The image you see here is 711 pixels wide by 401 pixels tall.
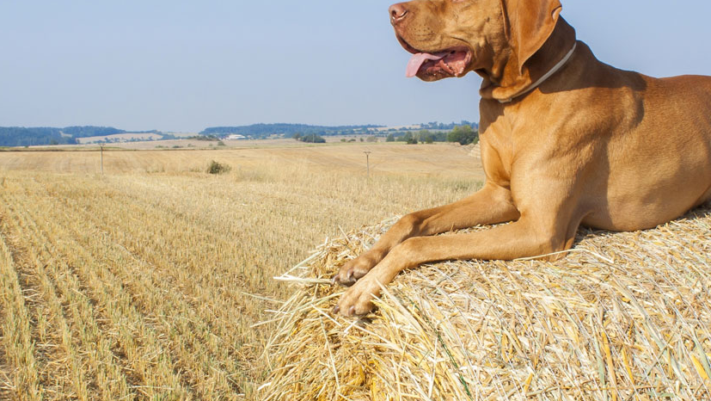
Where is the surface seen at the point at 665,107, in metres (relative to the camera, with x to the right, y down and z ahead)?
(1.58, -0.47, 3.75)

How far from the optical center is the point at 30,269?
10.7 metres

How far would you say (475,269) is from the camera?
321cm

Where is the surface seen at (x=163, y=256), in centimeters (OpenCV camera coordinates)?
(-287, 85, 1121)

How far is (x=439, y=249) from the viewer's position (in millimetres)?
3287

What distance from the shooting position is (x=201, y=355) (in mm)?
6717

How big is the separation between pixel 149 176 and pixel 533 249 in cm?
2871

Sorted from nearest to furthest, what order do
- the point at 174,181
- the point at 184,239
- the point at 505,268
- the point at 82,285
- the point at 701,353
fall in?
the point at 701,353 → the point at 505,268 → the point at 82,285 → the point at 184,239 → the point at 174,181

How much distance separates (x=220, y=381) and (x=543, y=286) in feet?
12.3

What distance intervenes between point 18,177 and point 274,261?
19247 millimetres

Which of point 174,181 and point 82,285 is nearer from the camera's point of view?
point 82,285

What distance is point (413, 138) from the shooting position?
223ft

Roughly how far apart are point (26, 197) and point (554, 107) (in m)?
18.9

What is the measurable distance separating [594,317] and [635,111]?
4.29 feet

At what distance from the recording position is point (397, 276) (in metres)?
3.27

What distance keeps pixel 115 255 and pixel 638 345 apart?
978 cm

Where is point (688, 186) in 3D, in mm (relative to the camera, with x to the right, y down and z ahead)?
(1746, -74, 3841)

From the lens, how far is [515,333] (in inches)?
110

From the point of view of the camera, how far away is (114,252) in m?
11.5

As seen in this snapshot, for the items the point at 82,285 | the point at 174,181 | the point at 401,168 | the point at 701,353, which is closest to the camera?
the point at 701,353

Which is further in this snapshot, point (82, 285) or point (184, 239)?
point (184, 239)

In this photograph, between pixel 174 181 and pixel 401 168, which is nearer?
pixel 174 181

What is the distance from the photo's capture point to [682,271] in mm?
3184
